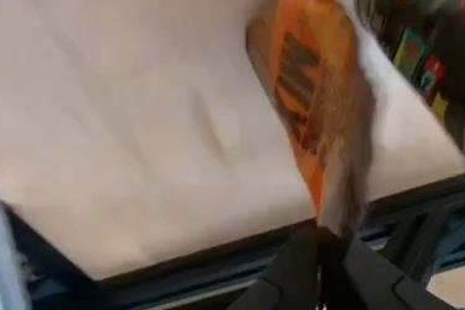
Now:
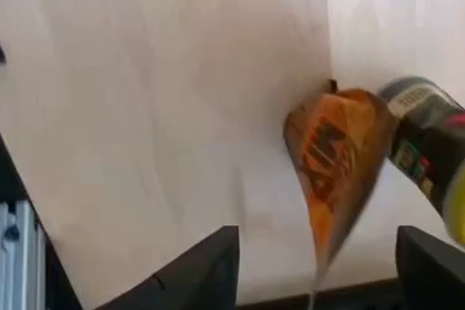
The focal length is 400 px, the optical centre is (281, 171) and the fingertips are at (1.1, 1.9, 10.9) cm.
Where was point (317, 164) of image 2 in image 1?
[293, 101]
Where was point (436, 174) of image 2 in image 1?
[453, 86]
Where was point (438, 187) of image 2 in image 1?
[458, 111]
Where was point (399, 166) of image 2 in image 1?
[399, 69]
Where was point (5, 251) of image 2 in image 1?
out of view
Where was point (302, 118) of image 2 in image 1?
[263, 36]
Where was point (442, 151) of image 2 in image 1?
[463, 50]
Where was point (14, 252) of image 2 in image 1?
out of view
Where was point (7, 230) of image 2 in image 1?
out of view
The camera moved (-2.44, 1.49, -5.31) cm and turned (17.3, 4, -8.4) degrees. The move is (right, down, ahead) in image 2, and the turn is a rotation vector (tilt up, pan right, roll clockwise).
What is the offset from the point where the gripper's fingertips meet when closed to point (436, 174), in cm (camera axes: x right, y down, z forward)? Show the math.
Match in image 1: (453, 86)
Lens distortion: small
With the camera's turn undone = (453, 86) rotated by (-17.3, -4, 8.4) degrees = (421, 231)
Shift in y = 231 - 174 = 57 px
Pixels from centre = 231 - 171 = 60 px
Depth = (focal length · move down - pixels from centre · move ahead) / shift = (400 · 1.49 - 60 · (-5.31)) / 57 = (596 - (-318.6)) / 57 = 914.6 / 57 = 16.0 cm
Right of the camera = (x - centre x) · depth / focal length = (436 - 281) · 16.0 / 400 = 6.2 cm
Down from the camera = (y - centre y) · depth / focal length = (174 - 171) · 16.0 / 400 = 0.1 cm
Offset = (right, down, depth) - fingertips = (6.2, 0.1, 16.0) - (1.1, 1.9, 10.9) = (5.1, -1.8, 5.1) cm
Between the fingers? no
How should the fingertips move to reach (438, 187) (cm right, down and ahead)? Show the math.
Match in image 1: (458, 111)
Lens distortion: small
With the camera's turn undone = (458, 111) rotated by (-17.3, -4, 8.4) degrees = (425, 256)
Shift in y = 256 - 187 = 69 px
Pixels from centre = 256 - 171 = 85 px
Depth = (focal length · move down - pixels from centre · move ahead) / shift = (400 · 1.49 - 85 · (-5.31)) / 69 = (596 - (-451.35)) / 69 = 1047.35 / 69 = 15.2 cm
Right of the camera = (x - centre x) · depth / focal length = (438 - 281) · 15.2 / 400 = 6.0 cm
Down from the camera = (y - centre y) · depth / focal length = (187 - 171) · 15.2 / 400 = 0.6 cm
Offset = (right, down, depth) - fingertips = (6.0, 0.6, 15.2) - (1.1, 1.9, 10.9) = (4.9, -1.3, 4.3) cm
Between the fingers? no
